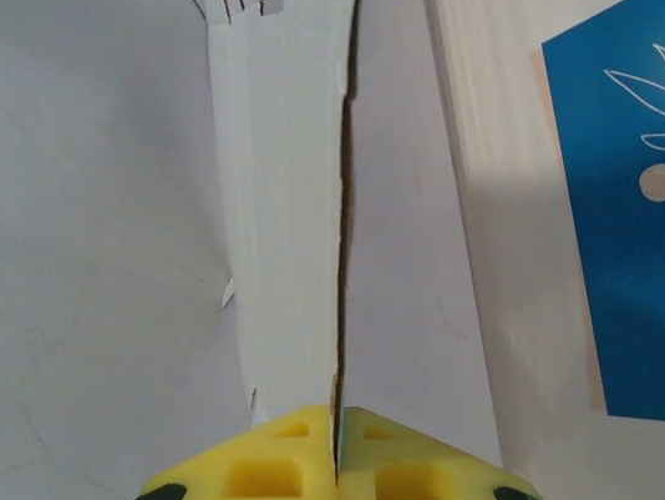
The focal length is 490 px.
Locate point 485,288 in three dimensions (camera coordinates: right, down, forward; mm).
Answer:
(196, 50, 627)

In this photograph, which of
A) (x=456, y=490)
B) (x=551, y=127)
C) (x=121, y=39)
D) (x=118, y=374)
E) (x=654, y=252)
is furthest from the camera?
(x=551, y=127)

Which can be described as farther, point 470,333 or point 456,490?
point 470,333

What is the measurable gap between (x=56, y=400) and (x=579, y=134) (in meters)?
0.546

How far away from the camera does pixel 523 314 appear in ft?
1.922

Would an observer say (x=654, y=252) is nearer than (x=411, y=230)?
Yes

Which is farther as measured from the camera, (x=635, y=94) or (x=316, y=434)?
(x=635, y=94)

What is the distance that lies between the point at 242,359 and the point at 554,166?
403 mm

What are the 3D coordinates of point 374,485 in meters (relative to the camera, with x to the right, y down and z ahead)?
(0.006, 0.033, 0.067)

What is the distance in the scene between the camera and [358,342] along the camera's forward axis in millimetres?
490

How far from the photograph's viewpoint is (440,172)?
2.011 ft

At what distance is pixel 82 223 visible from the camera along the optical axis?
35.5 cm

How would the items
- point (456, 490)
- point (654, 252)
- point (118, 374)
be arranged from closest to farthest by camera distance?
point (456, 490), point (118, 374), point (654, 252)

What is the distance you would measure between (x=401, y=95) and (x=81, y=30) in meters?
0.352

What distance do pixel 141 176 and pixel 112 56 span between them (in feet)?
0.325

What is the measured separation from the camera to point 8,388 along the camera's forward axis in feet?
1.018

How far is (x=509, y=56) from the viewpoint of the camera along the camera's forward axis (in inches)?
23.33

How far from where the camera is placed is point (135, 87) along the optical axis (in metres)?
0.396

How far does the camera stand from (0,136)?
333 millimetres

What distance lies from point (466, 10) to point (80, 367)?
1.995 ft

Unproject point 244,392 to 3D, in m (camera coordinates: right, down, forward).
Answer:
(-0.073, 0.119, 0.408)

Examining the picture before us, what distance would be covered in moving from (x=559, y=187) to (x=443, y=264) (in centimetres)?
15.5

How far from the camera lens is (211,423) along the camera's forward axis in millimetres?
386
